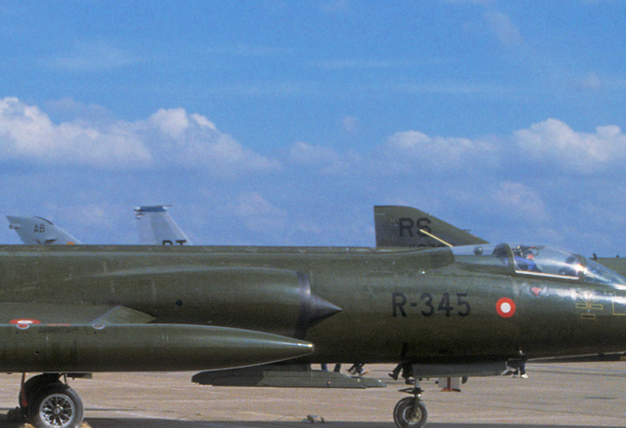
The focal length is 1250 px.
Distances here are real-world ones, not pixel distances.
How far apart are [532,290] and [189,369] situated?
16.0 ft

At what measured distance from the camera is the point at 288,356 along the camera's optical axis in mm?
14817

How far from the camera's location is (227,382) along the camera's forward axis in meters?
15.9

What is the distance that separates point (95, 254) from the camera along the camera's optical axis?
16.2 metres

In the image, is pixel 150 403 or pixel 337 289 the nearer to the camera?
pixel 337 289

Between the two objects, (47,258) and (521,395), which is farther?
(521,395)

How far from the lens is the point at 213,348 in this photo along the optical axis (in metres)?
14.4

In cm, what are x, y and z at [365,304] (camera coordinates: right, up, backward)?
(67, -117, -1615)

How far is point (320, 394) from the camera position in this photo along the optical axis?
23837mm

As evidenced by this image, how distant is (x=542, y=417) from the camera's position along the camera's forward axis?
19445 mm

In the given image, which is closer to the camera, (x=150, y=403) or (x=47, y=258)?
(x=47, y=258)

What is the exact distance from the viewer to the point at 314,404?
21.4 meters

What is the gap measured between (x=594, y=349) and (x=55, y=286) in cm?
726

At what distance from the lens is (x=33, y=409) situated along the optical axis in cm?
1511

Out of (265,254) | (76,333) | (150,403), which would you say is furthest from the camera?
(150,403)

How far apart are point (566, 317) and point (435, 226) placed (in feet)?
42.7

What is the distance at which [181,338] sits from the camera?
46.9ft

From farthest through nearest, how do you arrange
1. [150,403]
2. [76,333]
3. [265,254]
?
[150,403], [265,254], [76,333]

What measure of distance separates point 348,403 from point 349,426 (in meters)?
4.35

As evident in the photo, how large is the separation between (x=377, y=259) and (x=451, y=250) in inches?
42.7

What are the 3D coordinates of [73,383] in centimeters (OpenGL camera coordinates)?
(-538, -381, -2753)

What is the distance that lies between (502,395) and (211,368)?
1130 cm

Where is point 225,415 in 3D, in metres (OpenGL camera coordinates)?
(-1.34, -3.11, -19.11)
